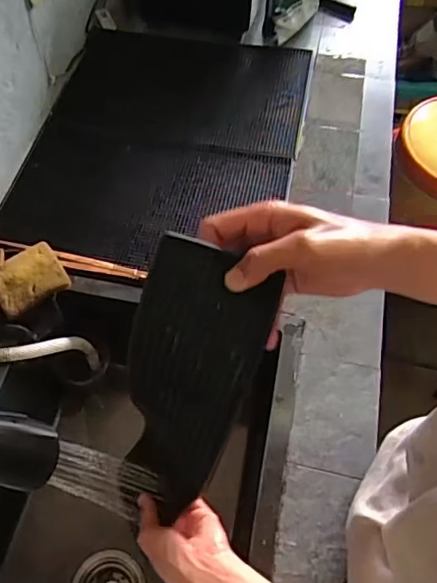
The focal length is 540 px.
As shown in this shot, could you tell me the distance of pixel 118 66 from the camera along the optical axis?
1060 millimetres

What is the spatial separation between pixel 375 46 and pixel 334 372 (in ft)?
3.988

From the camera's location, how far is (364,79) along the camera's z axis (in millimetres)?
1062

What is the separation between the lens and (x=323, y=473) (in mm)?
657

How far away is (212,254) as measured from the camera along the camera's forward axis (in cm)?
39.9

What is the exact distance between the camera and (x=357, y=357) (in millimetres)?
749

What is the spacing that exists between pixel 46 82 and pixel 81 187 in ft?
0.711

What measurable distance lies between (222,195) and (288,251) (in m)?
0.537

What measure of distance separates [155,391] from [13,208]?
558 mm

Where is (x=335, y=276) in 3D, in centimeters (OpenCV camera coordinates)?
(8.4, -1.1, 40.8)

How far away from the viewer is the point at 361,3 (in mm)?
1550

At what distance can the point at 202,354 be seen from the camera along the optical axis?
17.33 inches

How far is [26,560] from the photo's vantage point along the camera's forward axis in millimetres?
819

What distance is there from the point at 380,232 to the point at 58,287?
469 mm

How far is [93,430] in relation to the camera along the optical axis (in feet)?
3.399

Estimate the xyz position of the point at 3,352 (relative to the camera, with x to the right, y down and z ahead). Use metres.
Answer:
(-0.291, 0.082, 0.700)

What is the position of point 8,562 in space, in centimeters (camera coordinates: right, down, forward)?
(-32.8, 41.8, 80.8)

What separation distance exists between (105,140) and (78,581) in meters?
0.715
